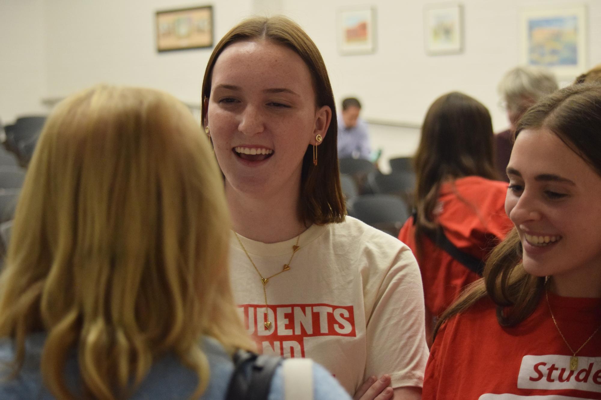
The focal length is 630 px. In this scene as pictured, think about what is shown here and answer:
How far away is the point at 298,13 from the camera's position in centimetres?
998

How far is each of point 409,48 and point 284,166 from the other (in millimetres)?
8462

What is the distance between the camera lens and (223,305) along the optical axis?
903 millimetres

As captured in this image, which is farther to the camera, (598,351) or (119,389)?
(598,351)

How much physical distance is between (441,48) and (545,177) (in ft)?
27.5

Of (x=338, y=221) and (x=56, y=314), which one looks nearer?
(x=56, y=314)

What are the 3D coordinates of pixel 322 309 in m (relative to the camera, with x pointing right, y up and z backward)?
(0.05, -0.26, -1.48)

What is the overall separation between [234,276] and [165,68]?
9.98 metres

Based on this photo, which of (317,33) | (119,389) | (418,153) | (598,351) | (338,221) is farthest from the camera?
(317,33)

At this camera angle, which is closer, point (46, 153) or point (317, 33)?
point (46, 153)

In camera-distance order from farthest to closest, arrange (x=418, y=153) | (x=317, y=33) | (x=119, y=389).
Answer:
(x=317, y=33), (x=418, y=153), (x=119, y=389)

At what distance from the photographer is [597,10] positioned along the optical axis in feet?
27.6

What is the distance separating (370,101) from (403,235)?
7289 mm

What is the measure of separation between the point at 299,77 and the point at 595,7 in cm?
823

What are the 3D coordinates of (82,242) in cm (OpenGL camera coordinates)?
(-28, -5, -81)

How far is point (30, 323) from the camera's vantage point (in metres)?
0.82

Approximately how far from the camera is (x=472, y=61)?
914 cm

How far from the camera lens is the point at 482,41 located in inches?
357

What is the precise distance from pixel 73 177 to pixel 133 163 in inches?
3.1

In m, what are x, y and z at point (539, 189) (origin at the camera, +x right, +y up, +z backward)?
(0.52, 0.02, -1.38)

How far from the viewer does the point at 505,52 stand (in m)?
8.94

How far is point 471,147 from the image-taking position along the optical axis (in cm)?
278

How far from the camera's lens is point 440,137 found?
2.80 metres
